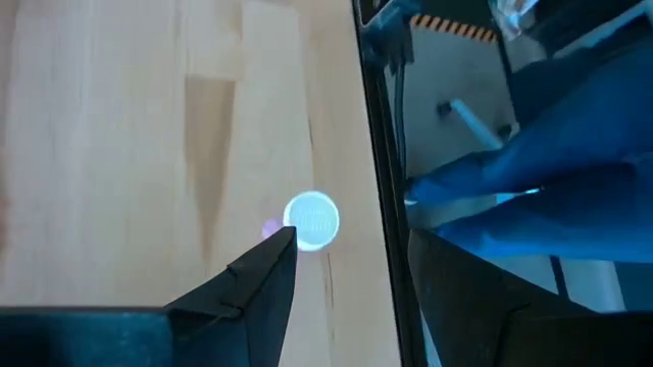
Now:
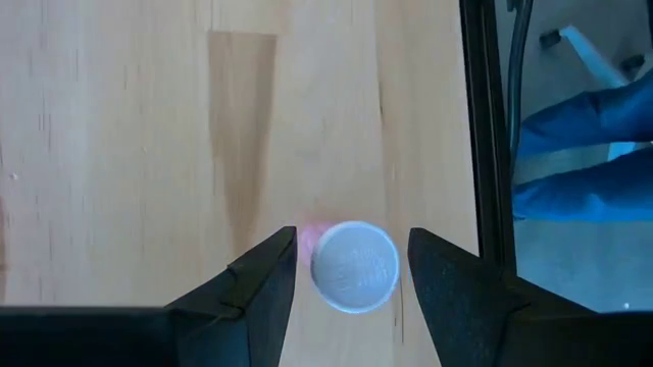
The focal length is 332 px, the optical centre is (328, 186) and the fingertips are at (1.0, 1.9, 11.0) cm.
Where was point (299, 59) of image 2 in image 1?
[252, 98]
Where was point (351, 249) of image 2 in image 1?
[306, 209]
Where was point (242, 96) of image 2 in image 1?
[209, 121]
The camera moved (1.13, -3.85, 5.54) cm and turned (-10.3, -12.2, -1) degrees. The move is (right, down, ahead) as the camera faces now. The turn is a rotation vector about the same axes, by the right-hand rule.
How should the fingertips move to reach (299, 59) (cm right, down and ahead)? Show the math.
Same point in image 1: (252, 98)
Lens distortion: small
With the camera's turn undone = (252, 98) rotated by (10.3, 12.2, 1) degrees = (324, 32)
Shift in y = 32 - 59 = -27 px
Pixels from centre = 32 - 186 = -154 px
Depth = (focal length · move down - pixels from centre · move ahead) / shift = (332 · (-3.85) - (-154) · 5.54) / (-27) = (-1278.2 - (-853.16)) / (-27) = -425.04 / (-27) = 15.7 cm
Right of the camera = (x - centre x) · depth / focal length = (299 - 328) · 15.7 / 332 = -1.4 cm
Down from the camera = (y - centre y) · depth / focal length = (59 - 186) · 15.7 / 332 = -6.0 cm
Offset = (right, down, depth) - fingertips = (-1.4, -6.0, 15.7) - (1.0, 1.9, 11.0) = (-2.4, -7.9, 4.7) cm
If I closed now, would that point be between the fingertips? no
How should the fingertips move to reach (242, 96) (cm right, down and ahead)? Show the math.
Same point in image 1: (209, 121)
Lens distortion: small
With the camera's turn undone = (209, 121) rotated by (10.3, 12.2, 1) degrees = (282, 60)
Shift in x = 282 - 242 = 40 px
Pixels from centre = 282 - 328 = -46 px
Depth = (focal length · move right - pixels from centre · move ahead) / shift = (332 · 1.13 - (-46) · 5.54) / 40 = (375.16 - (-254.84)) / 40 = 630 / 40 = 15.8 cm
Right of the camera = (x - centre x) · depth / focal length = (242 - 328) · 15.8 / 332 = -4.1 cm
Down from the camera = (y - centre y) · depth / focal length = (96 - 186) · 15.8 / 332 = -4.3 cm
Offset = (right, down, depth) - fingertips = (-4.1, -4.3, 15.8) - (1.0, 1.9, 11.0) = (-5.1, -6.2, 4.8) cm
If I closed now, would that point be between the fingertips? no
